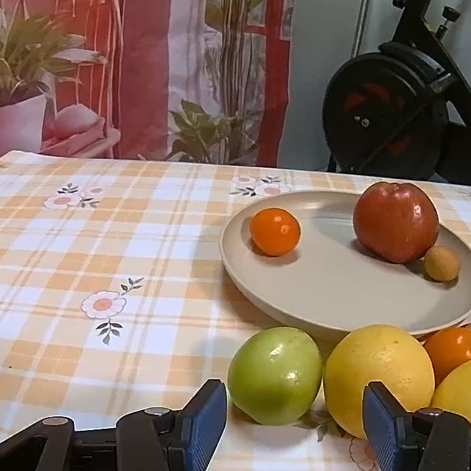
### Scanning the photo from top to bottom, which of the green apple at pixel <275, 372> or the red apple at pixel <396, 221> would you reach last?
The green apple

### Suppose a person claims the green apple at pixel <275, 372> is farther from the lens than the small brown fruit at pixel <441, 262>. Is that person right or wrong?
Wrong

### If you faced the camera, which of your ears, left or right, would be farther from the red apple at pixel <396, 221>?
Right

### Is the small brown fruit at pixel <441, 262> lost if only the left half of the frame is kept?
Yes

### Which direction, left or right as seen in the image, should the green apple at pixel <275, 372> be nudged to get it farther from the red apple at pixel <396, 221>?
Left

### If the green apple at pixel <275, 372> is ranked as less distant from the camera than the red apple at pixel <396, 221>, is that ranking wrong or correct?
Correct

